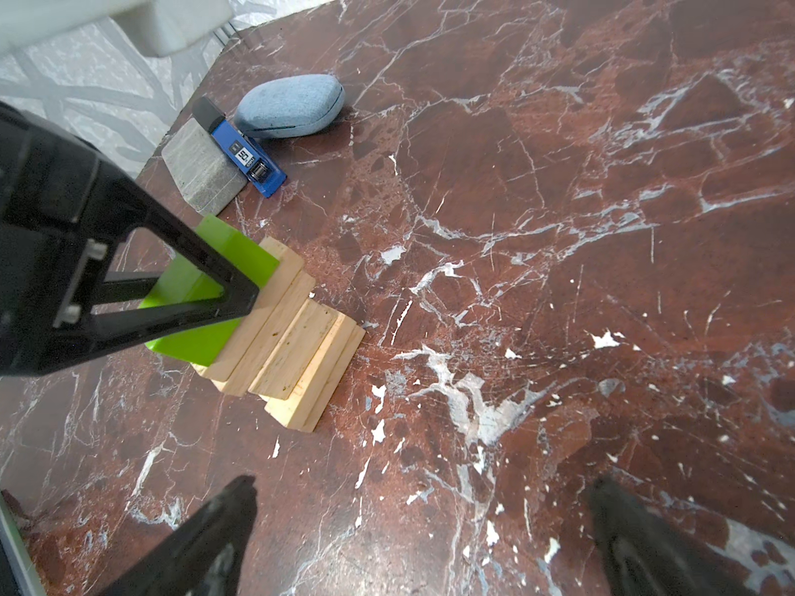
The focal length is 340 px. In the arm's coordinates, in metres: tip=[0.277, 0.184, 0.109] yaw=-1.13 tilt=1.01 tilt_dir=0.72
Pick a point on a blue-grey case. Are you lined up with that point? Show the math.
Blue-grey case: at (290, 106)
Spot straight below the gripper: (494, 490)
Gap right in the image ~ -0.166 m
Gap up in the image ~ 0.336 m
Image right, in the arm's axes = (cos(yaw), sin(yaw)) = (cos(-1.13), sin(-1.13)) = (0.427, -0.904)
Image up, in the arm's axes = (-sin(yaw), cos(yaw)) = (0.904, 0.427)
Move = gap right * image right + gap up * image up = -0.166 * (0.427, -0.904) + 0.336 * (0.904, 0.427) = (0.233, 0.294) m
Target = tip + move = (0.277, 0.184) + (0.233, 0.294) = (0.510, 0.478) m
Length of the move = sqrt(0.233**2 + 0.294**2) = 0.375 m
Lined up (within 0.02 m)? 0.375 >= 0.02, so no
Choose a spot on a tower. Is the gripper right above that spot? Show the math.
Tower: at (290, 335)
Spot straight below the gripper: (494, 490)
Gap right in the image ~ -0.100 m
Gap up in the image ~ 0.077 m
Image right, in the arm's axes = (cos(yaw), sin(yaw)) = (cos(-1.13), sin(-1.13)) = (0.427, -0.904)
Image up, in the arm's axes = (-sin(yaw), cos(yaw)) = (0.904, 0.427)
Move = gap right * image right + gap up * image up = -0.100 * (0.427, -0.904) + 0.077 * (0.904, 0.427) = (0.027, 0.123) m
Target = tip + move = (0.277, 0.184) + (0.027, 0.123) = (0.304, 0.307) m
Length of the move = sqrt(0.027**2 + 0.123**2) = 0.126 m
Lined up (within 0.02 m)? 0.126 >= 0.02, so no
